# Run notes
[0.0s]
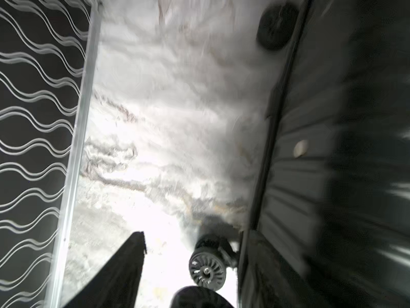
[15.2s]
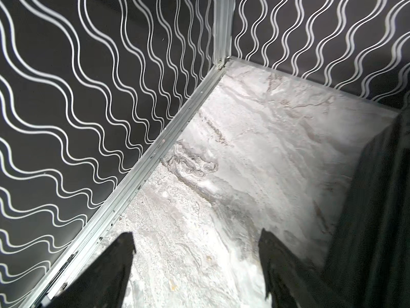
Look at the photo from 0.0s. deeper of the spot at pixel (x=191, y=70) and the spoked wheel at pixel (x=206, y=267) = The spot at pixel (x=191, y=70).
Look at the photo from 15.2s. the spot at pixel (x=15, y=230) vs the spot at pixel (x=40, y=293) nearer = The spot at pixel (x=15, y=230).
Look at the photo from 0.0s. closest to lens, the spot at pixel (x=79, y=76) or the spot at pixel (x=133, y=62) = The spot at pixel (x=133, y=62).
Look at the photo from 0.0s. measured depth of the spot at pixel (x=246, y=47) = 287mm.
